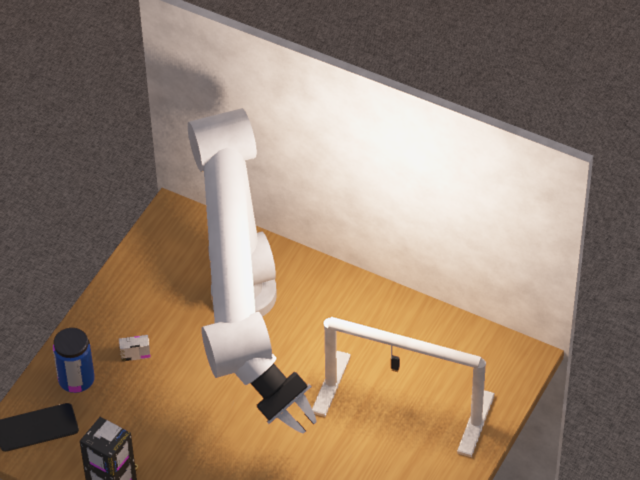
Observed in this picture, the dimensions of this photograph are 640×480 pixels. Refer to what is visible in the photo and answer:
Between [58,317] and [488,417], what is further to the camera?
[58,317]

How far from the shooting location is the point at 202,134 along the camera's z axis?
4888 millimetres

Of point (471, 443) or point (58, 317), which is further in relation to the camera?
point (58, 317)

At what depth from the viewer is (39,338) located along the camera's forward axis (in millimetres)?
6047

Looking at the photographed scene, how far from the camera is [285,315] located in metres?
5.15

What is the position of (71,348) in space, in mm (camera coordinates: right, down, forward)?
(-498, 217, 4937)

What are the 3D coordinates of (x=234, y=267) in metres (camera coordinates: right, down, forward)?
(-0.167, 0.054, 4.811)

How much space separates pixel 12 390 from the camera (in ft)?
16.53

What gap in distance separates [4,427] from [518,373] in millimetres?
1050

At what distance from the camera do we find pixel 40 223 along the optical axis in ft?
20.60

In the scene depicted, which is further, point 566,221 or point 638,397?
point 638,397

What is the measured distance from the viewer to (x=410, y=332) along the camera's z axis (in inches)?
201.48

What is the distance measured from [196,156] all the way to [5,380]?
4.109 ft

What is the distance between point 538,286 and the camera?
4970mm

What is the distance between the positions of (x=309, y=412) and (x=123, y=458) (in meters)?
0.37

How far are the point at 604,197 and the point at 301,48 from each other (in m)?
1.70

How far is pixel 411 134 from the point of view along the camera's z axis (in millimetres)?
4821
